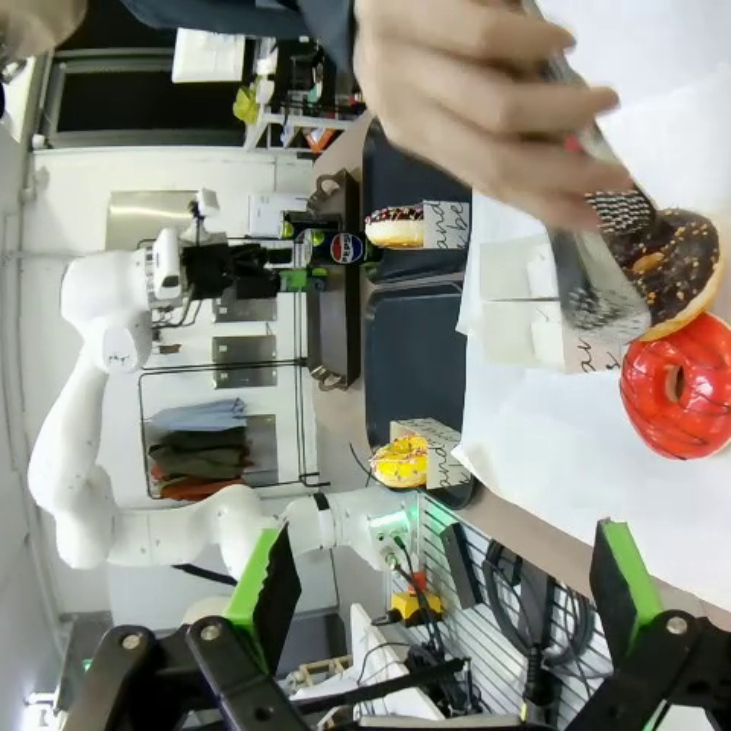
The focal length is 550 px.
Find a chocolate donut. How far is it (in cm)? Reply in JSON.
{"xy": [390, 227], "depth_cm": 59.1}
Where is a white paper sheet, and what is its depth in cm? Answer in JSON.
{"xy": [553, 442], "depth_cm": 45.3}
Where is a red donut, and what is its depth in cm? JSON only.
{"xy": [686, 381], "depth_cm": 30.5}
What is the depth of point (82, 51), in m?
2.98
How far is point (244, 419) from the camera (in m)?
3.69
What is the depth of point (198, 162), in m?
3.44
